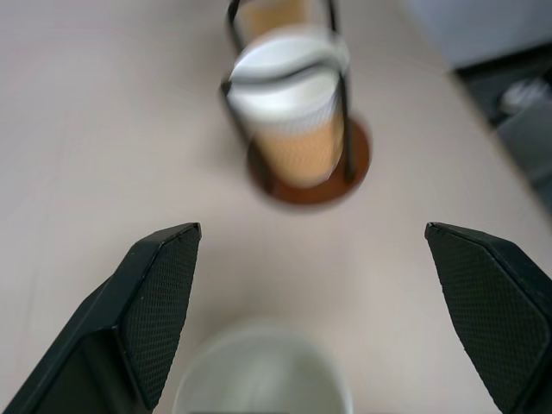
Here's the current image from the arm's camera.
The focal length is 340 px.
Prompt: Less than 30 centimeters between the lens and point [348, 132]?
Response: yep

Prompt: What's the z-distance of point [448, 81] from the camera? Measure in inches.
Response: 11.6 inches

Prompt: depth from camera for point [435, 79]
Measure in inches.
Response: 11.7 inches

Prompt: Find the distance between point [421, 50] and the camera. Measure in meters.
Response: 0.316 meters

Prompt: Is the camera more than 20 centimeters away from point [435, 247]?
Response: nope

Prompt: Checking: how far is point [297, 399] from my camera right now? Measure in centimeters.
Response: 19.6 centimeters

